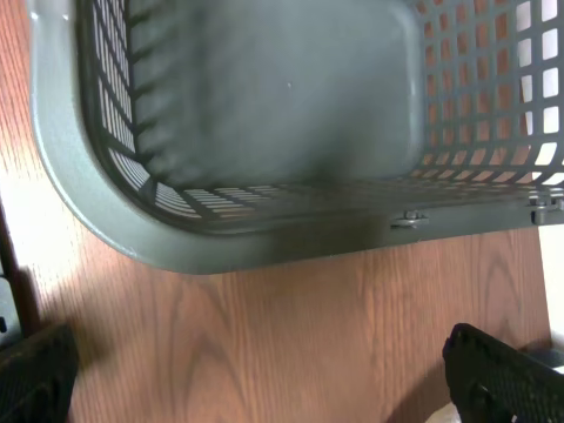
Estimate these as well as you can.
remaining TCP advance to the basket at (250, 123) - 36 cm
